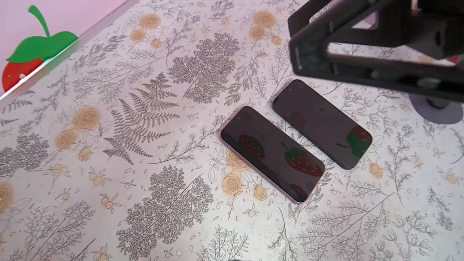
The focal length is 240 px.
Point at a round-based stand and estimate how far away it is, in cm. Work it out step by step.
Pixel: (442, 111)
Opposite edges: (413, 106), (462, 115)
Apparent span = sqrt((462 - 413)**2 + (115 - 106)**2) = 50 px
Real span ~ 7.5 cm
Distance = focal length * real span / apparent span = 240 * 7.5 / 50 = 36.0 cm
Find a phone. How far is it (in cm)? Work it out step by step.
Pixel: (341, 138)
Opposite edges: (282, 91), (362, 155)
Apparent span = sqrt((362 - 282)**2 + (155 - 91)**2) = 102 px
Real span ~ 14.2 cm
Distance = focal length * real span / apparent span = 240 * 14.2 / 102 = 33.4 cm
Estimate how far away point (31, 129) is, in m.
0.347
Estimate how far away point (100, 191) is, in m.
0.313
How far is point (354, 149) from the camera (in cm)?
33.9
